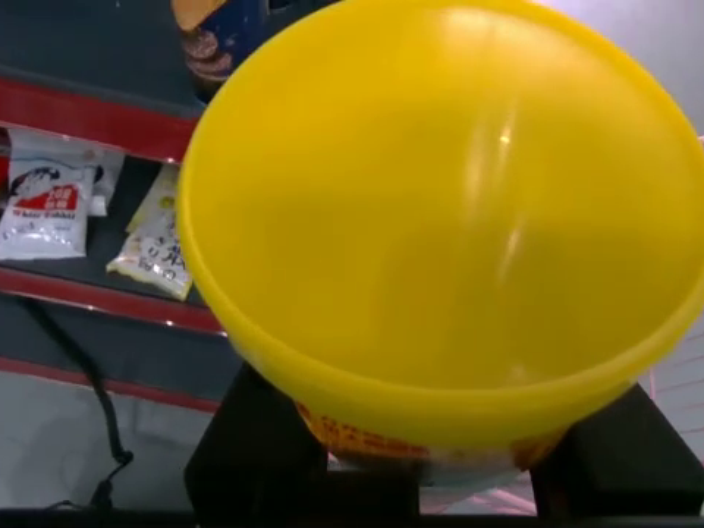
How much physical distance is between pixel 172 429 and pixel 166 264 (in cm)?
56.9

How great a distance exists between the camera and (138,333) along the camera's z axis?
1.126 metres

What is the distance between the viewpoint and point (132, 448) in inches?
44.34

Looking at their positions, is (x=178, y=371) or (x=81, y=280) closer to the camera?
(x=81, y=280)

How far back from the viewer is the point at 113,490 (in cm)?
108.3

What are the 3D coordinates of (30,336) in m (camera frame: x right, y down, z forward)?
(-0.717, 0.163, 1.108)

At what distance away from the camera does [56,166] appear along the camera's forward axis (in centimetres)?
79.5

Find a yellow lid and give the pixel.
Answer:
(453,220)

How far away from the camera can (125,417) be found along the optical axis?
115.1 cm

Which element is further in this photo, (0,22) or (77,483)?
(77,483)

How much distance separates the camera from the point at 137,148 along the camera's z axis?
406mm

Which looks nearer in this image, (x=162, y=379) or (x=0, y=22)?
(x=0, y=22)

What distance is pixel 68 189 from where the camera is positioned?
0.781 m

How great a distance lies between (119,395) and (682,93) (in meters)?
2.466

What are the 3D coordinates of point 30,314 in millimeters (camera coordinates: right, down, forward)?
(-728, 115, 1126)

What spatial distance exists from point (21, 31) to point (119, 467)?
96.6 cm

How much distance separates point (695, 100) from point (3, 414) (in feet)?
8.943

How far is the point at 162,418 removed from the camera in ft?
3.808
